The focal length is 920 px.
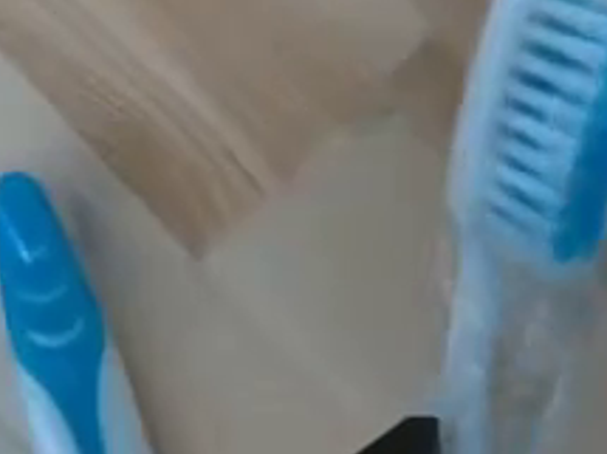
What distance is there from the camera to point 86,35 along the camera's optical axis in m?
0.12

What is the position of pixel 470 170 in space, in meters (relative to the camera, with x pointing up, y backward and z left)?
(0.006, -0.101, -0.018)

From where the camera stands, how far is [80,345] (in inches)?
4.87

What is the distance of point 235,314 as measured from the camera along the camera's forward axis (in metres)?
0.12

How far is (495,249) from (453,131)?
1.4 centimetres

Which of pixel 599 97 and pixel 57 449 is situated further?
pixel 57 449

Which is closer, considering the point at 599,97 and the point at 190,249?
the point at 599,97

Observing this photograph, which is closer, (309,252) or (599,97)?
(599,97)

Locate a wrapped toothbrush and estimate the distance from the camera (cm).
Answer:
[523,212], 9.8 cm

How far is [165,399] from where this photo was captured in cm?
13.0

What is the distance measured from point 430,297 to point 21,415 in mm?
66

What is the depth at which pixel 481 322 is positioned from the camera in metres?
0.11

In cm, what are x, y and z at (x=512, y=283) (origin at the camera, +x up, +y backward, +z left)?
(-0.6, -10.4, -2.4)

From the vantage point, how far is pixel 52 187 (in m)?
0.13

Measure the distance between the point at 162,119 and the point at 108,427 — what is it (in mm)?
41

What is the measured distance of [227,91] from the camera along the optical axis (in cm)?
11.4

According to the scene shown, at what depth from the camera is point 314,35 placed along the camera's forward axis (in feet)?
0.35
